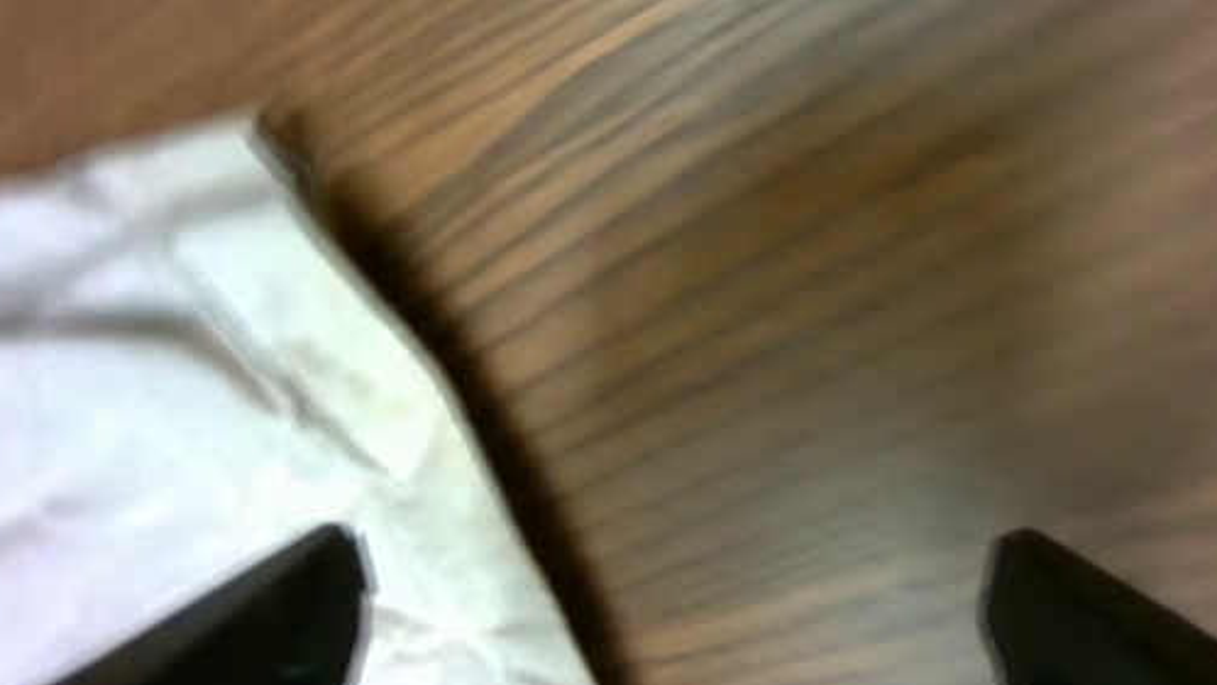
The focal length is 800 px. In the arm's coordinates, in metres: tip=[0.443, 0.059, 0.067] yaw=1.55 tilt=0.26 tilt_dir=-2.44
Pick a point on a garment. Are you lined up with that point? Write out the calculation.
Garment: at (179, 402)
Spot straight below the gripper: (737, 365)
Error right in the image: about -0.138 m
Error up in the image: about -0.020 m
Image right, in the arm's axes = (cos(yaw), sin(yaw)) = (cos(1.55), sin(1.55)) = (0.021, 1.000)
Image up, in the arm's axes = (-sin(yaw), cos(yaw)) = (-1.000, 0.021)
Move = error right * image right + error up * image up = -0.138 * (0.021, 1.000) + (-0.020) * (-1.000, 0.021) = (0.017, -0.138) m
Target = tip + move = (0.443, 0.059) + (0.017, -0.138) = (0.460, -0.079) m
Length of the move = sqrt(0.017^2 + (-0.138)^2) = 0.139 m
Lined up (within 0.02 m)? 0.139 >= 0.02, so no
